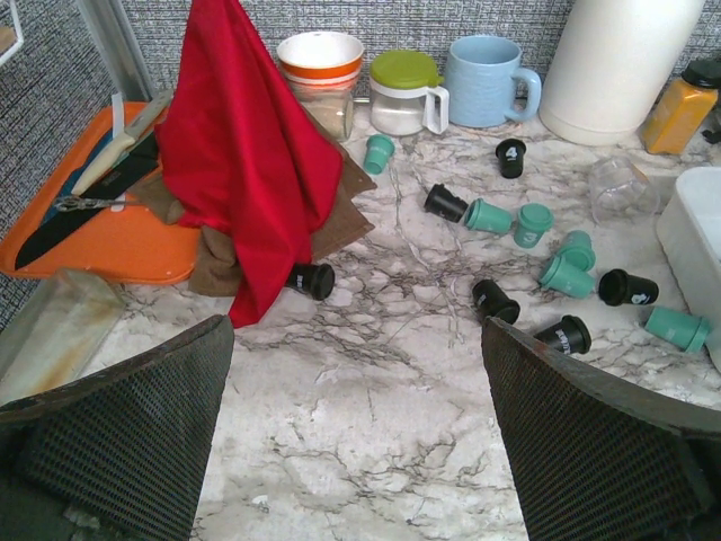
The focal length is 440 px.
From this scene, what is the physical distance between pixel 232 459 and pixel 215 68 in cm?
32.0

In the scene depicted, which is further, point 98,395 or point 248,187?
point 248,187

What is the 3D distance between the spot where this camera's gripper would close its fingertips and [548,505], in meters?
0.079

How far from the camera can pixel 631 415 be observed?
0.071 metres

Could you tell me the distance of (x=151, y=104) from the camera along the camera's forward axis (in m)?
0.610

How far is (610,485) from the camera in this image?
75mm

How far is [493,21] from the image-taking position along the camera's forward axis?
614 mm

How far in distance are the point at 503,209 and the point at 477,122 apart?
17.2 centimetres

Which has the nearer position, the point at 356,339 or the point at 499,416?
the point at 499,416

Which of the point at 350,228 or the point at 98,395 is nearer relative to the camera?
the point at 98,395

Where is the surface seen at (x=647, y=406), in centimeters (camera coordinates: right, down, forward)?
(5.0, 2.3, 7.6)

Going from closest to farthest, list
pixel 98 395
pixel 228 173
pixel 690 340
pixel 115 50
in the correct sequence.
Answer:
pixel 98 395 → pixel 690 340 → pixel 228 173 → pixel 115 50

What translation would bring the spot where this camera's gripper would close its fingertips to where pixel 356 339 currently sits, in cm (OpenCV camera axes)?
(0.3, 4.4, 25.8)

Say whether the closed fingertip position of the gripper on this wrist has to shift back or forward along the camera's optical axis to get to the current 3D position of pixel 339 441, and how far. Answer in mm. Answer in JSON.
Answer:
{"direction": "forward", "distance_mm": 202}

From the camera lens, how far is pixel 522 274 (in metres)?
0.453

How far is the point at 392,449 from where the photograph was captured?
34.8 cm

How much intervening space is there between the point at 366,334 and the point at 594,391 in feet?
1.082

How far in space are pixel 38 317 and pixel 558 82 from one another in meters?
0.642

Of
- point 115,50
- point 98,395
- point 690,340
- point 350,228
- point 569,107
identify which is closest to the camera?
point 98,395

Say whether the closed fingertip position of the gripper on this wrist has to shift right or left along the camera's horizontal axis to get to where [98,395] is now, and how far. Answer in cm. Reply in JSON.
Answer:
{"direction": "left", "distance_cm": 4.1}

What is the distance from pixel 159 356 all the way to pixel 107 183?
51.1cm

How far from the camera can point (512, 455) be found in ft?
0.398

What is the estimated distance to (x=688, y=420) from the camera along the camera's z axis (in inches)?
2.63

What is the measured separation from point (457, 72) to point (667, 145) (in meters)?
0.284

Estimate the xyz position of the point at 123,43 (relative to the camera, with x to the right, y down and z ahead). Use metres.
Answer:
(-0.332, -0.321, 0.612)

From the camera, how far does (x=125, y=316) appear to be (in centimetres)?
42.3

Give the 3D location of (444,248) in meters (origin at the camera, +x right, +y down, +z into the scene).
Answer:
(0.090, -0.025, 0.474)
